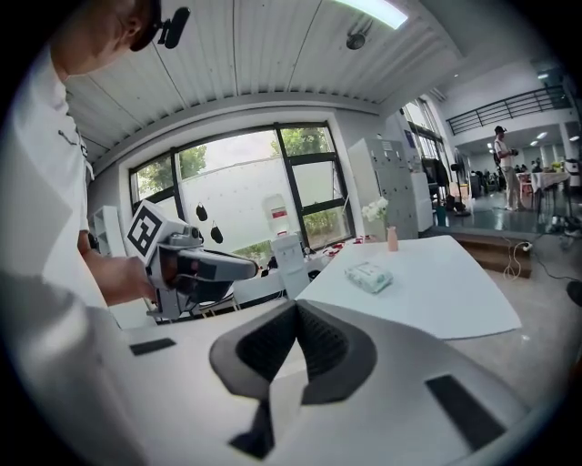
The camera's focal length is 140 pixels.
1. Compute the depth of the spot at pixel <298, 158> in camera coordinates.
2.1 metres
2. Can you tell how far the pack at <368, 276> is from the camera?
0.5 metres
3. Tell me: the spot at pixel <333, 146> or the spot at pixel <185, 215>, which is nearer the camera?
the spot at pixel <185, 215>
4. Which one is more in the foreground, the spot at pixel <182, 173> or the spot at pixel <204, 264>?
the spot at pixel <204, 264>
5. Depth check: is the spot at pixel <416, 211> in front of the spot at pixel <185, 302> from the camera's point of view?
no
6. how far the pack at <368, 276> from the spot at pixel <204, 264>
0.5 metres
